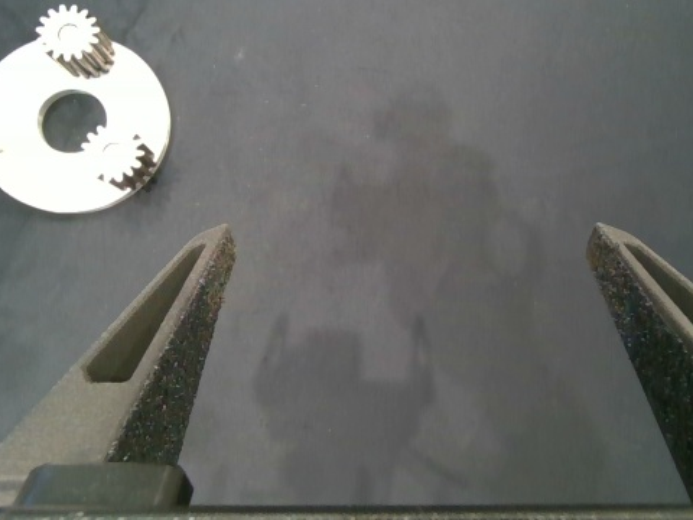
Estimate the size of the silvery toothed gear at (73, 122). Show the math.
True span: about 13.8 cm
Edge pixels: (7, 191), (138, 56)
Apparent span = sqrt((138 - 7)^2 + (191 - 56)^2) = 188 px
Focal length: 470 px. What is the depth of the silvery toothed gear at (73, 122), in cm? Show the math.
Depth = focal length * true span / apparent span = 470 * 13.8 / 188 = 34.5 cm
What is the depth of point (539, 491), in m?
0.349
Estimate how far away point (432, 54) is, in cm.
38.4
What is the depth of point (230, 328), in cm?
34.4
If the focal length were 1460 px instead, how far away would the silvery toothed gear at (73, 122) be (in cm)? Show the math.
Depth = focal length * true span / apparent span = 1460 * 13.8 / 188 = 107.2 cm
